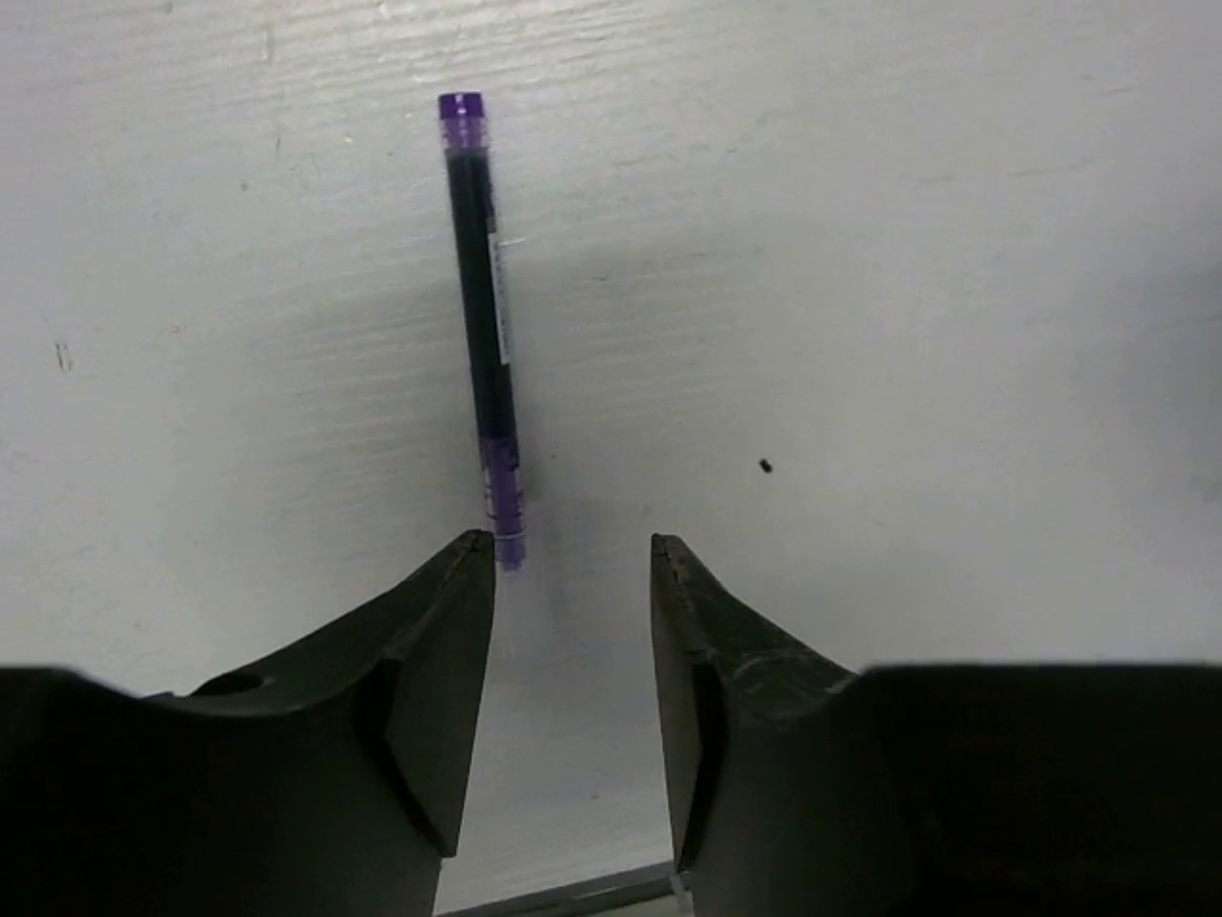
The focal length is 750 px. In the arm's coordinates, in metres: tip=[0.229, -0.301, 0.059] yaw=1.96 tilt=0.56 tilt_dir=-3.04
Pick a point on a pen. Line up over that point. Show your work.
Pen: at (464, 132)
Spot straight below the gripper: (543, 464)
Gap right in the image ≈ -0.016 m
Gap up in the image ≈ 0.079 m
Image right, in the arm's axes = (cos(yaw), sin(yaw)) = (cos(1.96), sin(1.96)) = (-0.379, 0.925)
Image up, in the arm's axes = (-sin(yaw), cos(yaw)) = (-0.925, -0.379)
Move = gap right * image right + gap up * image up = -0.016 * (-0.379, 0.925) + 0.079 * (-0.925, -0.379) = (-0.067, -0.045) m
Goal = tip + move = (0.229, -0.301) + (-0.067, -0.045) = (0.162, -0.346) m
Length of the move = sqrt((-0.067)^2 + (-0.045)^2) = 0.081 m
Lined up already (within 0.02 m)? 0.081 >= 0.02, so no
